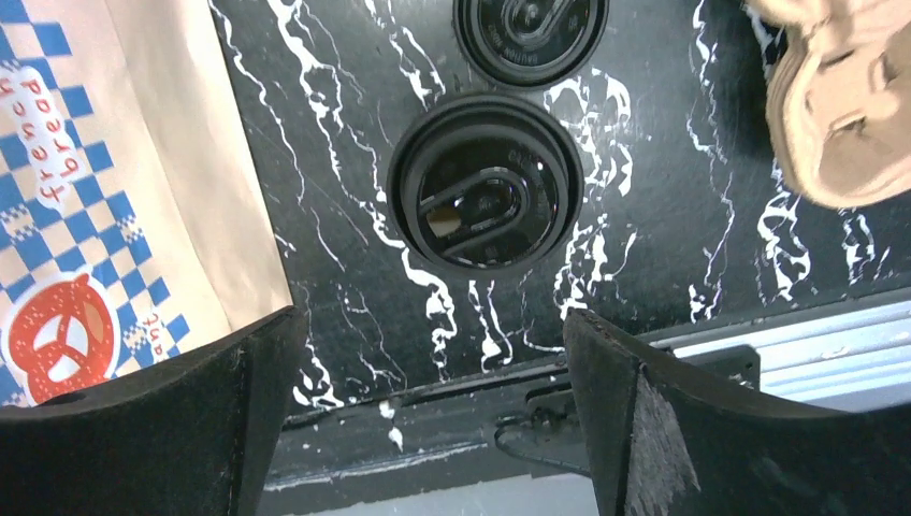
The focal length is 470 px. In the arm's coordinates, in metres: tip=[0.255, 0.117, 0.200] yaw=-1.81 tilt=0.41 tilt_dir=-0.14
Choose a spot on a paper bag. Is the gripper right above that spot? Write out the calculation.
Paper bag: at (141, 266)
Spot straight below the gripper: (442, 238)
Gap right in the image ≈ -0.149 m
Gap up in the image ≈ -0.021 m
Image right, in the arm's axes = (cos(yaw), sin(yaw)) = (cos(-1.81), sin(-1.81)) = (-0.237, -0.972)
Image up, in the arm's axes = (-sin(yaw), cos(yaw)) = (0.972, -0.237)
Move = gap right × image right + gap up × image up = -0.149 × (-0.237, -0.972) + (-0.021) × (0.972, -0.237) = (0.015, 0.150) m
New position = tip + move = (0.255, 0.117) + (0.015, 0.150) = (0.270, 0.267) m
Length of the move = √(0.015² + 0.150²) = 0.151 m
Lined up (within 0.02 m)? 0.151 ≥ 0.02, so no
